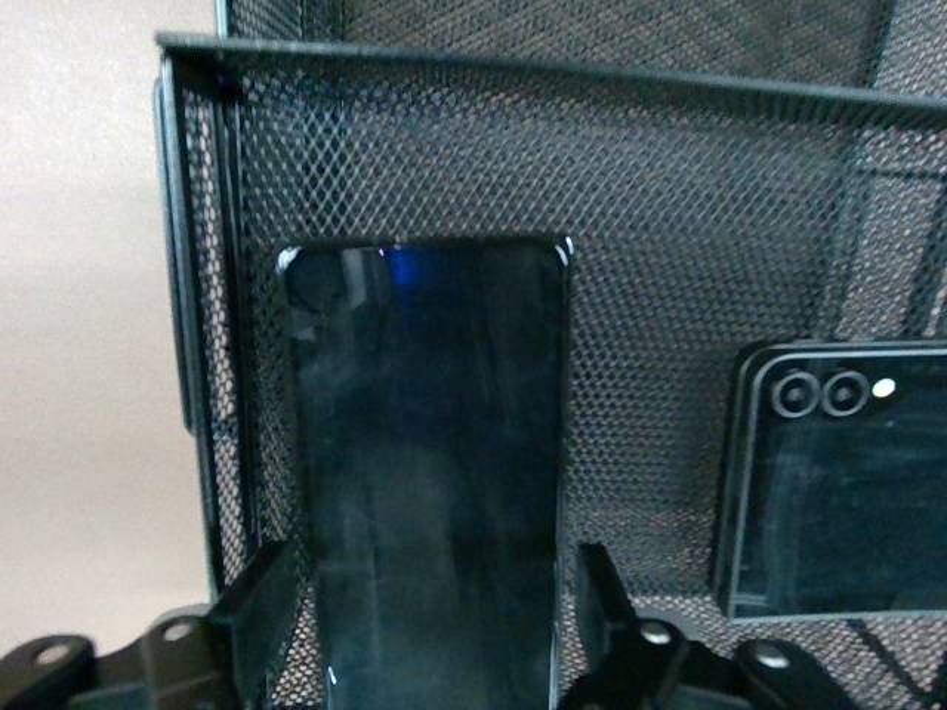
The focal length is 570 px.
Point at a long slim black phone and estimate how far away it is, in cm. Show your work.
Position in the image: (423, 444)
Edge pixels: (298, 474), (558, 474)
Span in pixels = 558 − 298 = 260 px
Physical span ≈ 6.4 cm
Depth = focal length × physical span ÷ span in pixels = 570 × 6.4 ÷ 260 = 14.0 cm
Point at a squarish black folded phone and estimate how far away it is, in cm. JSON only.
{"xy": [836, 481], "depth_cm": 15.4}
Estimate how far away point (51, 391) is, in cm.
27.9
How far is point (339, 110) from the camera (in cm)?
14.4
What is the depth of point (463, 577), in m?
0.148
